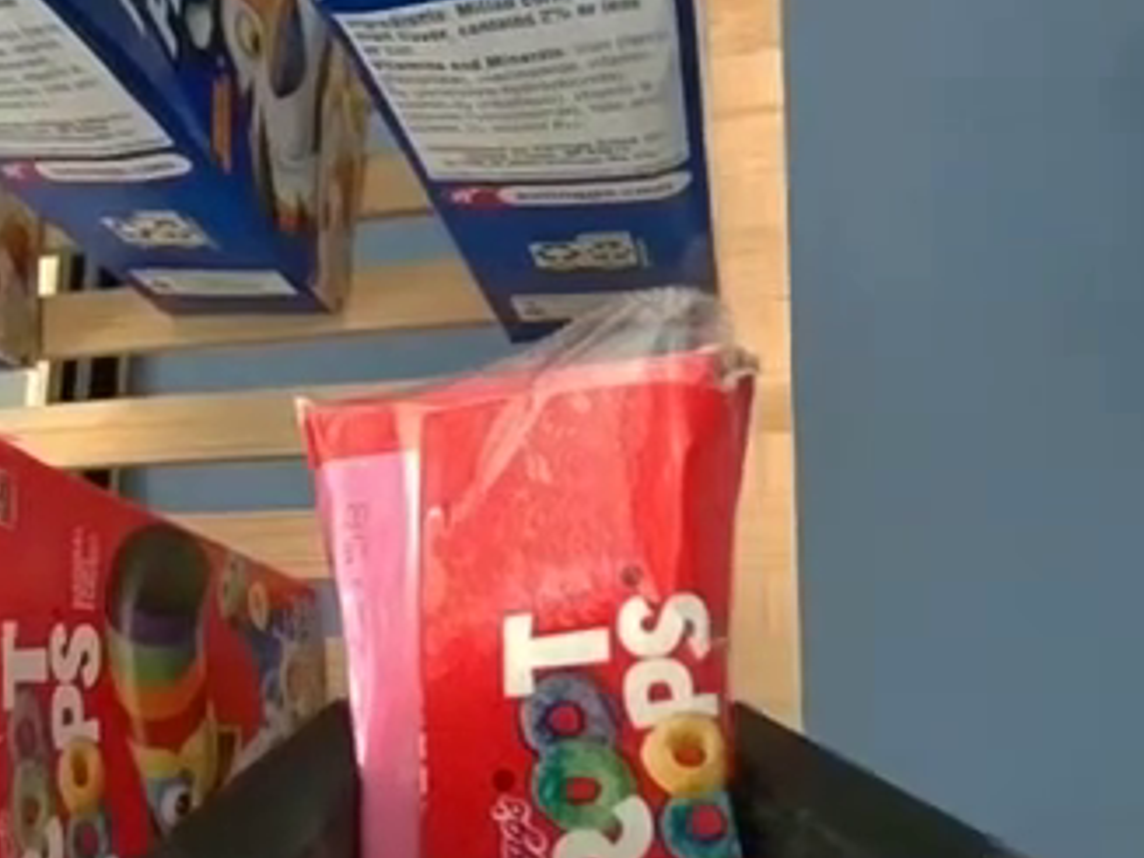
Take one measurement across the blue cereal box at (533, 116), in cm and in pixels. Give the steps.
Real size ≈ 4.0 cm
Edge pixels: (394, 127), (701, 103)
Size in the image = sqrt((701 - 394)^2 + (127 - 103)^2) = 308 px
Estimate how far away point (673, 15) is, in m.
0.12
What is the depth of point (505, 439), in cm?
9.0
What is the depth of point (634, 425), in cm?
8.7
